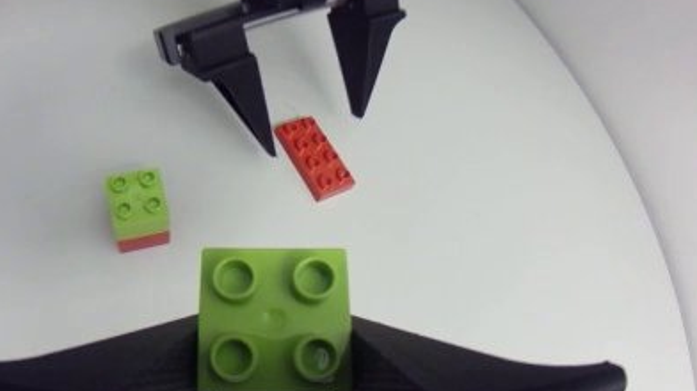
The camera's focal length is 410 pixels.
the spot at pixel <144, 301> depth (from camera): 202 mm
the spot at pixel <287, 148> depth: 286 mm
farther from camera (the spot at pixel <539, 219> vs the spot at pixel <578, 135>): the spot at pixel <578, 135>
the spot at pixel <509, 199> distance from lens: 369 mm
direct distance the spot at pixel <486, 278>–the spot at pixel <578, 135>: 333 mm
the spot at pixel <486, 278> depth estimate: 311 mm
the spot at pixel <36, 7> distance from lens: 266 mm
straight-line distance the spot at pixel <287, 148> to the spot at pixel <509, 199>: 219 mm
